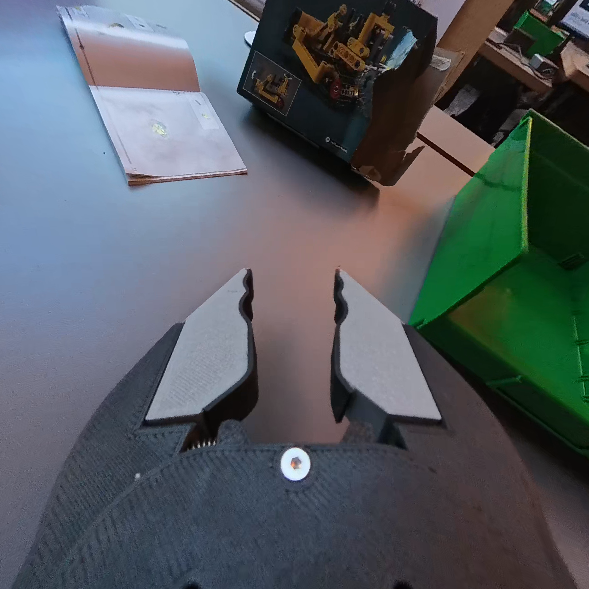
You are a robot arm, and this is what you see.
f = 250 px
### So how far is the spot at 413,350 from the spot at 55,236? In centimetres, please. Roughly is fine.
21 centimetres.

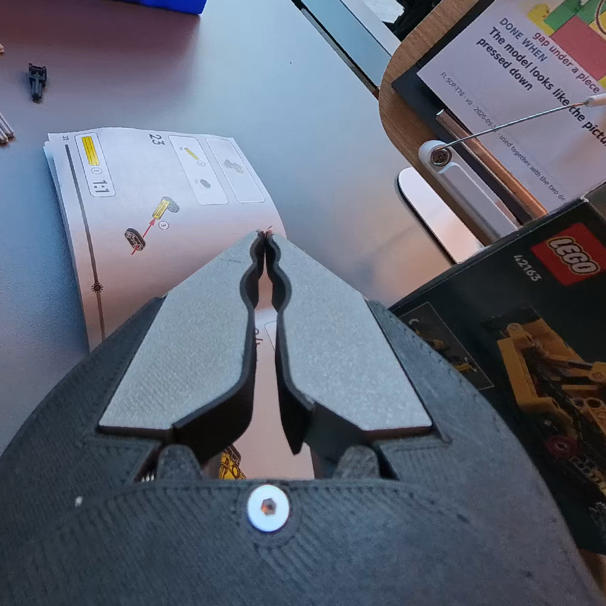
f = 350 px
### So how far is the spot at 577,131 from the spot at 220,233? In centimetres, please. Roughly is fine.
20 centimetres.

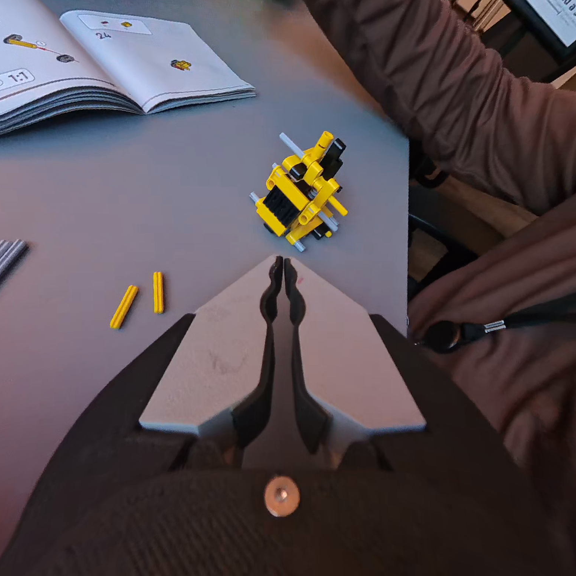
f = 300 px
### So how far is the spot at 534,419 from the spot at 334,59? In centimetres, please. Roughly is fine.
47 centimetres.

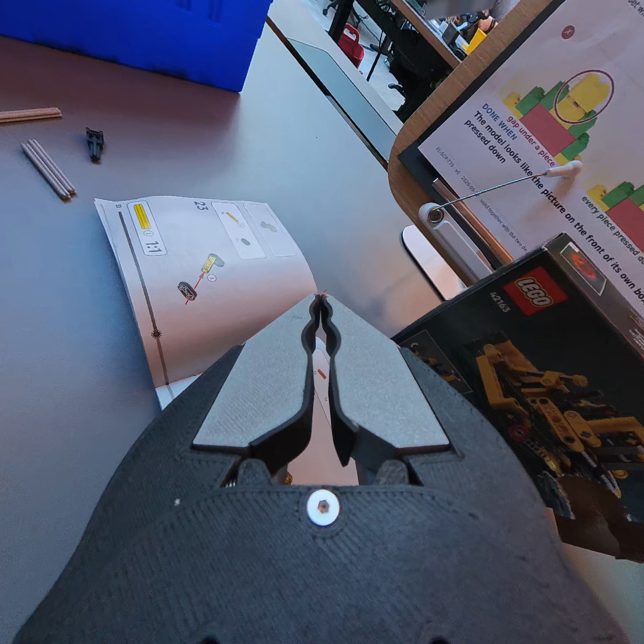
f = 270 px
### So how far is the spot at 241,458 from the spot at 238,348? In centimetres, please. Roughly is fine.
4 centimetres.

